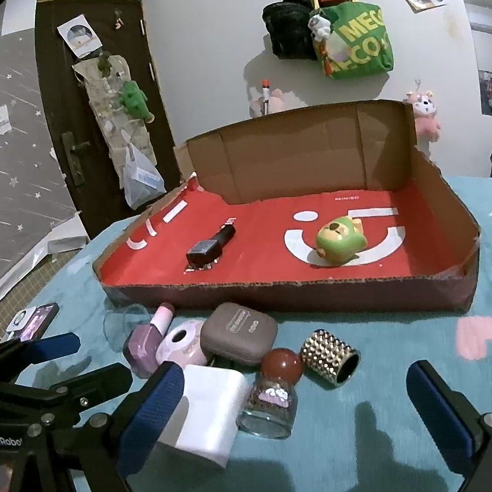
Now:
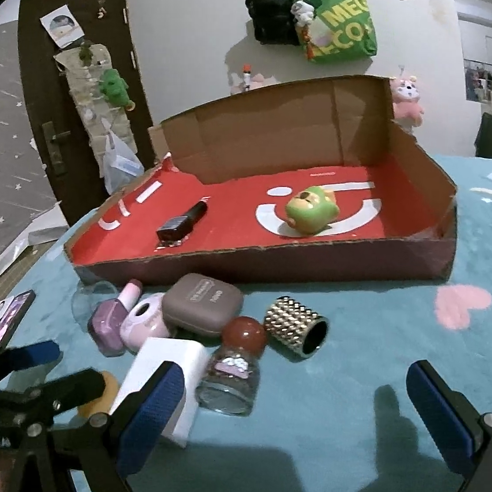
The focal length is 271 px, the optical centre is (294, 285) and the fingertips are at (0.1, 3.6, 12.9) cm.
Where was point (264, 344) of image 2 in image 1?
[300, 374]
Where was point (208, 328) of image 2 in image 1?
[246, 358]
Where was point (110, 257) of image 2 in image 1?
[141, 279]
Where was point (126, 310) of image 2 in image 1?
[161, 334]
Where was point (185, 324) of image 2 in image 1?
[224, 353]
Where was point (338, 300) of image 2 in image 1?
[366, 331]
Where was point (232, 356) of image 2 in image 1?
[273, 387]
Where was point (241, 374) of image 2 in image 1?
[282, 403]
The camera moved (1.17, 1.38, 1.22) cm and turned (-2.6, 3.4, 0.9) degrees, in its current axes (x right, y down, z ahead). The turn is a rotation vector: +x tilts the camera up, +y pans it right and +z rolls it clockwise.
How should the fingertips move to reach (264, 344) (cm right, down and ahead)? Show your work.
In image 1: (300, 374)
Lens distortion: too large to triangulate
Depth ≈ 15.0 cm
Right of the camera = (x - centre x) * depth / focal length = (264 - 294) * 15.0 / 271 = -1.7 cm
Down from the camera = (y - centre y) * depth / focal length = (344 - 285) * 15.0 / 271 = 3.3 cm
From the fingertips = (right, down, depth) - fingertips = (-1.7, 3.3, 15.0) - (0.1, 3.6, 12.9) = (-1.8, -0.3, 2.1) cm
Between the fingers? no
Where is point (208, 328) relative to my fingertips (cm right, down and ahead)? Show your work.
In image 1: (246, 358)
Lens distortion: too large to triangulate
Depth ≈ 15.4 cm
Right of the camera ≈ -5.1 cm
Down from the camera ≈ 2.6 cm
From the fingertips = (right, down, depth) - fingertips = (-5.1, 2.6, 15.4) - (0.1, 3.6, 12.9) = (-5.2, -1.0, 2.5) cm
Between the fingers? no
